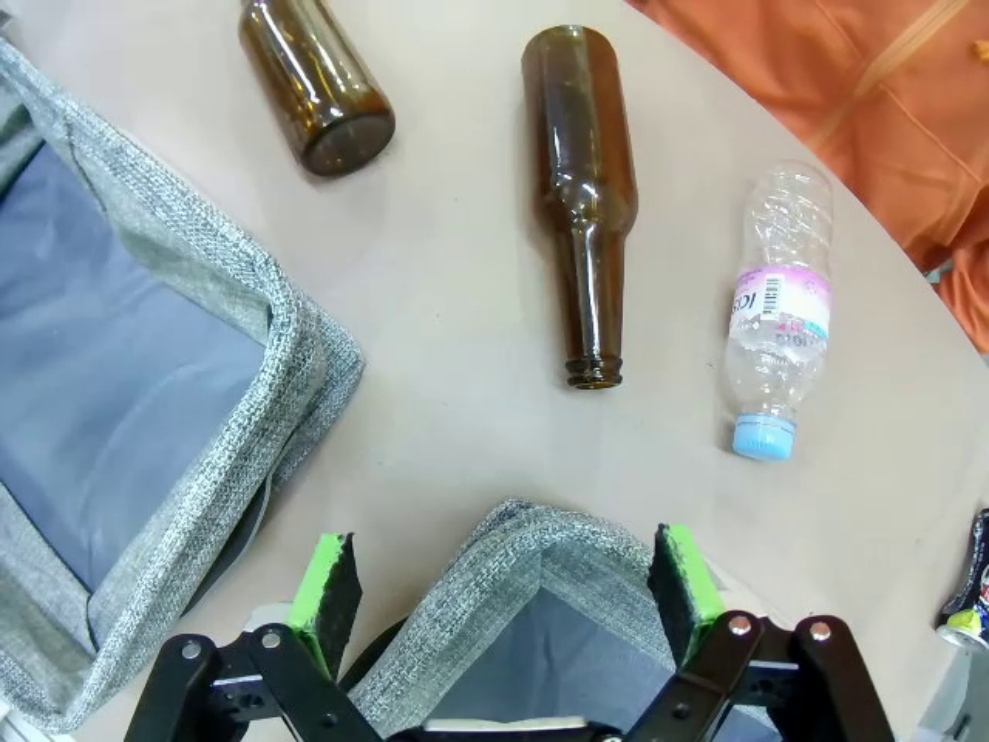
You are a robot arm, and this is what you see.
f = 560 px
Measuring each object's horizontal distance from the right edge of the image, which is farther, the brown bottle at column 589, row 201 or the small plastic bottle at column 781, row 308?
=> The brown bottle.
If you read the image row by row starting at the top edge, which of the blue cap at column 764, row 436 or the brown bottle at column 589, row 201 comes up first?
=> The brown bottle.
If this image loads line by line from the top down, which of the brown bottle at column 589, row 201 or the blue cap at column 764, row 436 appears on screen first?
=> The brown bottle.
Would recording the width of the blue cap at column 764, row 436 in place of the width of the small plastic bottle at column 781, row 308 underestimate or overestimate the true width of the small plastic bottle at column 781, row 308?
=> Underestimate.
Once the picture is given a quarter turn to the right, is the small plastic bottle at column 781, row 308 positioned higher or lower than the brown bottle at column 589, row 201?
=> Lower.
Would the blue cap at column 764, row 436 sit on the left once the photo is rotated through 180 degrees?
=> Yes.
